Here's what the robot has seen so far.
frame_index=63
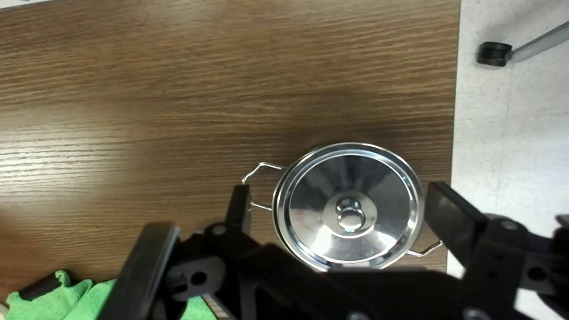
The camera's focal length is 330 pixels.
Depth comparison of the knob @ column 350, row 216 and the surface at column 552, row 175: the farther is the surface at column 552, row 175.
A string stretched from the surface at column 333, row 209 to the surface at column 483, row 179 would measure 882 mm.
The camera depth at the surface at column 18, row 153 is 282 mm.
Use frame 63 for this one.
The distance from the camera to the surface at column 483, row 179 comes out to 938 mm.
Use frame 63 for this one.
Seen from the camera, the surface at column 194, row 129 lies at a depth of 255 mm.
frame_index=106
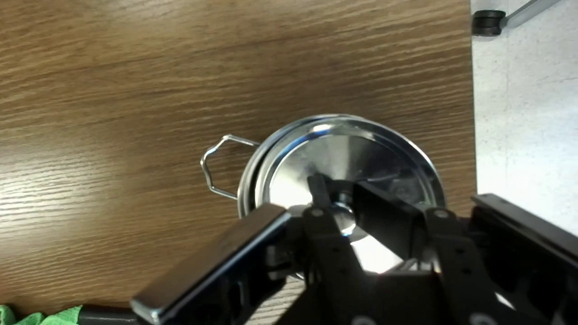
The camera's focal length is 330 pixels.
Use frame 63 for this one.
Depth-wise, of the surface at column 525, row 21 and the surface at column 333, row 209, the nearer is the surface at column 333, row 209.
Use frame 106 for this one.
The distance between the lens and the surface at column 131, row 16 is 186 mm.
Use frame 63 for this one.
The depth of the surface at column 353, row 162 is 223 mm.
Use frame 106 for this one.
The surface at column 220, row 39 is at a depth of 186 mm.
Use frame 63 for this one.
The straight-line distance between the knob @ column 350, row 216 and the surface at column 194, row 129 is 137 mm.
